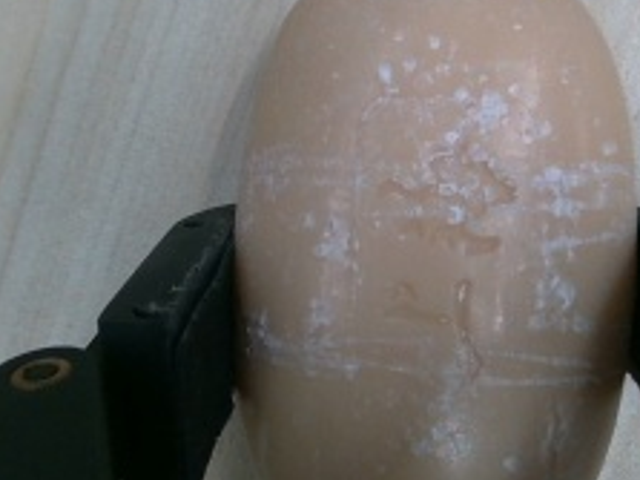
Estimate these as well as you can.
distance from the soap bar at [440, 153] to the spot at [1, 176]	8 centimetres
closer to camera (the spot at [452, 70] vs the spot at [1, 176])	the spot at [452, 70]
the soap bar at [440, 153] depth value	7 centimetres
